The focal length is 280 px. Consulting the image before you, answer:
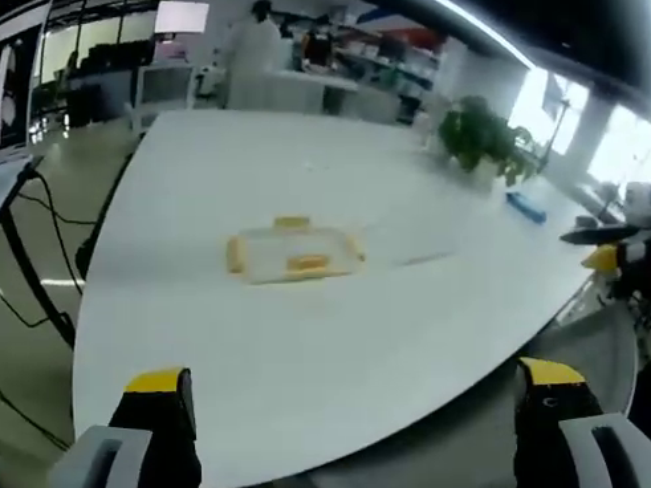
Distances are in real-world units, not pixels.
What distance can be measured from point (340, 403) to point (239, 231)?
305mm

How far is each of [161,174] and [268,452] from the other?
22.61 inches

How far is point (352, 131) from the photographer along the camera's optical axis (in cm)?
108.9

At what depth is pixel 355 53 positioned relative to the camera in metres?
4.240

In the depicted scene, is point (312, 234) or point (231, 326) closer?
point (231, 326)

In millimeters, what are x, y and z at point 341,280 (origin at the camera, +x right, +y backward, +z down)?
(23, -403, 52)

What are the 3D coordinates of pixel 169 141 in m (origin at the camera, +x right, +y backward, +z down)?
(-0.467, -0.697, -0.294)

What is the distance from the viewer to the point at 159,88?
147.0 centimetres

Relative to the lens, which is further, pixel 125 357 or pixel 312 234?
pixel 312 234

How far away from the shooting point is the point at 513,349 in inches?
13.41

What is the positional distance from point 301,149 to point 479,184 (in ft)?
2.006

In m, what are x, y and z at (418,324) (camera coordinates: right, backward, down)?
(0.126, -0.361, 0.111)

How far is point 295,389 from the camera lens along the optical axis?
263 mm

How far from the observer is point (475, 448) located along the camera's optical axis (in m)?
0.218

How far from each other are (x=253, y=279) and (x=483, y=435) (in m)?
0.356

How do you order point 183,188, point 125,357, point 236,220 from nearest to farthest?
1. point 125,357
2. point 236,220
3. point 183,188

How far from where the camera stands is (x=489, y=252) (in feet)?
1.810

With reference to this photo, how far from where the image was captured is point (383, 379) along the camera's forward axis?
0.288 m

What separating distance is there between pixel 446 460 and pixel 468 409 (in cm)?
8.1

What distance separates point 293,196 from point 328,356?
0.349 meters

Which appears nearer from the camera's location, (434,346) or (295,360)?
(295,360)

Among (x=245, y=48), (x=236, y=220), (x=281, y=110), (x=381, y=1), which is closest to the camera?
(x=236, y=220)

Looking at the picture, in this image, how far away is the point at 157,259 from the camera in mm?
358
